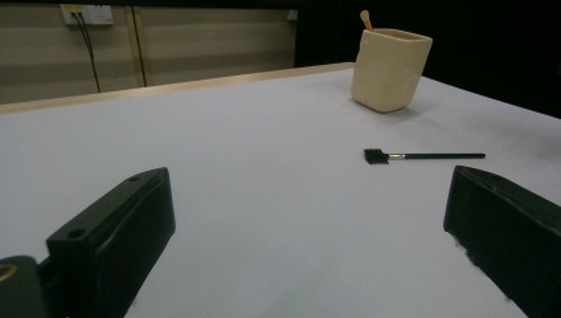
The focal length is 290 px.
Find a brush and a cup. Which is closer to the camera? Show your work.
Brush: pixel (375, 157), depth ~ 33.0 cm
Cup: pixel (394, 49), depth ~ 39.4 cm
Compare the depths: 33.0 < 39.4
Answer: brush
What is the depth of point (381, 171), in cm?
31.2
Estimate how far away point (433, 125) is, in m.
0.429
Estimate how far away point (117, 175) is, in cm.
26.6
